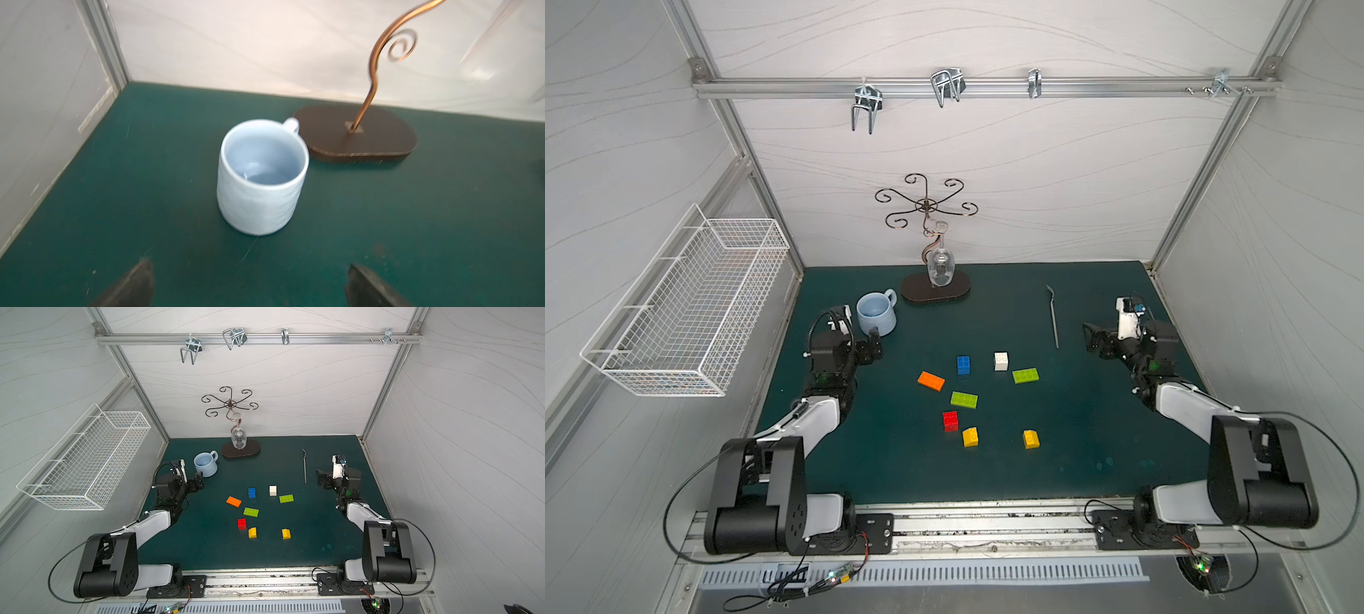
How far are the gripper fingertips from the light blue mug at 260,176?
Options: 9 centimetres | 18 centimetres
18 centimetres
